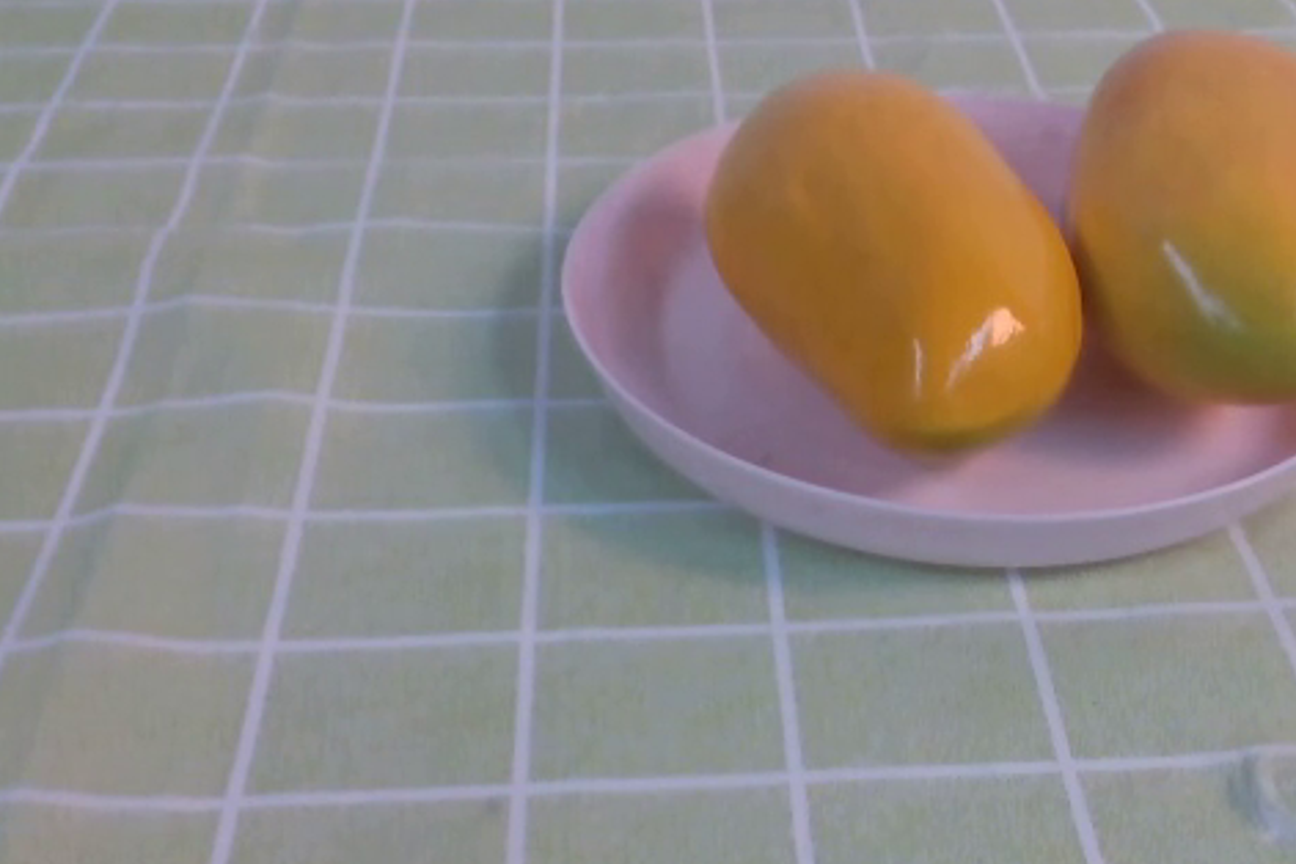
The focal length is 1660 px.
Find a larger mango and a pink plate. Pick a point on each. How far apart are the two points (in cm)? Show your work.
Larger mango: pixel (879, 240), depth: about 33.0 cm
Pink plate: pixel (1129, 471), depth: about 35.5 cm
Offset across the image: about 7.0 cm
Depth offset = 35.5 - 33.0 = 2.5 cm
Straight-line distance = sqrt(offset across the image^2 + depth offset^2) = sqrt(7.0^2 + 2.5^2) = 7.4 cm
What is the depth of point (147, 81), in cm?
50.4
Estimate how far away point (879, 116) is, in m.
0.353
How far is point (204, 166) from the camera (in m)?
0.461
